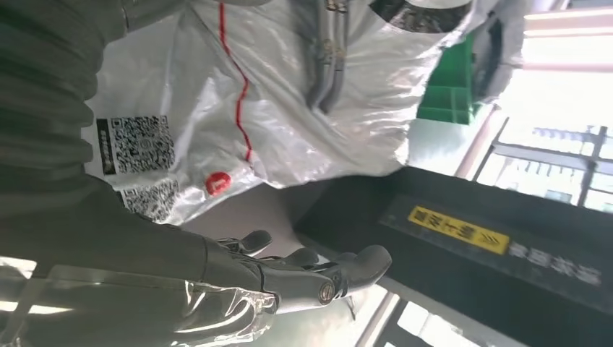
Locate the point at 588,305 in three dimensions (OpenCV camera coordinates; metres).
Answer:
(0.206, 0.093, 0.225)

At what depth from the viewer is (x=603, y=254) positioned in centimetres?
24.4

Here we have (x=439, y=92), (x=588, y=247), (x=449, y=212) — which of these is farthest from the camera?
(x=439, y=92)

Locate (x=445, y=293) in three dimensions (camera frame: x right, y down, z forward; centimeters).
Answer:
(12.3, 10.2, 27.2)

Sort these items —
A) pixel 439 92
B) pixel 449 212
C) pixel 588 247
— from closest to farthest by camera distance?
pixel 588 247 → pixel 449 212 → pixel 439 92

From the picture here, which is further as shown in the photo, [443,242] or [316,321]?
[316,321]

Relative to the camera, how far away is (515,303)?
9.61 inches

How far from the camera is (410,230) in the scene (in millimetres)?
330

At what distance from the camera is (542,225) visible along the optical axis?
0.279 m

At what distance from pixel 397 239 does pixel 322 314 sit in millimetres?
293

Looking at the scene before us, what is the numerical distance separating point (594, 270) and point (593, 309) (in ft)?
0.109

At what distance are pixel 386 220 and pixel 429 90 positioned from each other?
0.310 meters

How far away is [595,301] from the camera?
22.5cm

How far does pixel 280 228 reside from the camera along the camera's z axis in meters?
0.367

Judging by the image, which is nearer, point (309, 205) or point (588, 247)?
point (588, 247)

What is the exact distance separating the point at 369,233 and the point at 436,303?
0.099 m

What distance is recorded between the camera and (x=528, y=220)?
0.945 ft

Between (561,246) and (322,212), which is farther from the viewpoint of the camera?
(322,212)

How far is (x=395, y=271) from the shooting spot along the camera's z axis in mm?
306

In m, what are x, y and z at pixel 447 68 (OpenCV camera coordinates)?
(0.230, -0.178, 0.502)

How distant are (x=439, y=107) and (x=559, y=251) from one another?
364 mm

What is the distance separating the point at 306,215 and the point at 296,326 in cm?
21.9

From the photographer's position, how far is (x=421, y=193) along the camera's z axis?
0.359m
